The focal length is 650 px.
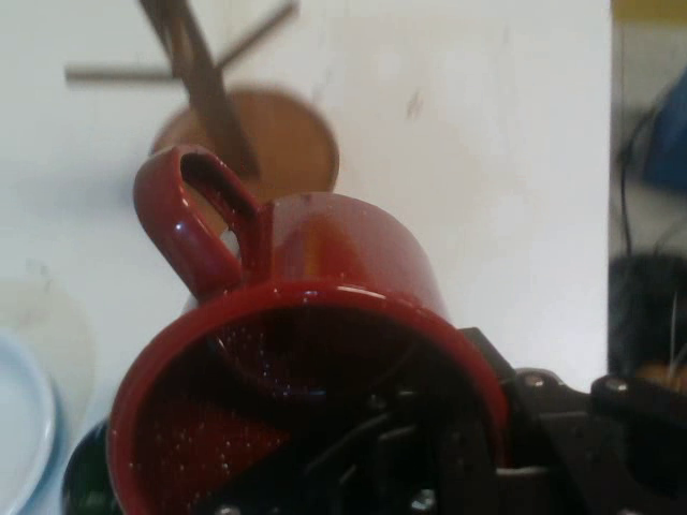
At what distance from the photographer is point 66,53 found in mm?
577

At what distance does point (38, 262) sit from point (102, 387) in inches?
4.58

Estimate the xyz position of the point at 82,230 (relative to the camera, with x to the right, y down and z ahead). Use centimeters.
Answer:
(-20.6, -2.1, 51.4)

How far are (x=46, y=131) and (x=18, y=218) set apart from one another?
80 mm

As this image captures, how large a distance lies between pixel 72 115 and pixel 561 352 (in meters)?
0.436

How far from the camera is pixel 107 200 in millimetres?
522

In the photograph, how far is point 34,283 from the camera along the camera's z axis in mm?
500

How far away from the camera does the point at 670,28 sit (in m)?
1.197

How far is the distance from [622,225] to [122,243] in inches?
32.68

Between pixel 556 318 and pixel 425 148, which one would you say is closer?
pixel 556 318

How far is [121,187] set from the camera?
1.726ft

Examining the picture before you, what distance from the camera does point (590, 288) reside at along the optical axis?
474 mm

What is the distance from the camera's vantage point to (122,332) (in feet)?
1.583

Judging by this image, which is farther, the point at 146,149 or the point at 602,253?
the point at 146,149

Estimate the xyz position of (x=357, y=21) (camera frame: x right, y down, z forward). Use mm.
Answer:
(12, -205, 570)

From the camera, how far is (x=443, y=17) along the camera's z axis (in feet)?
1.865

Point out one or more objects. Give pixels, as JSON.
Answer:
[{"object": "red mug", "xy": [323, 355]}, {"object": "mug tree", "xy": [252, 141]}]

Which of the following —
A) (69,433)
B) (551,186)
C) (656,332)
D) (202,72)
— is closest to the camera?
(202,72)
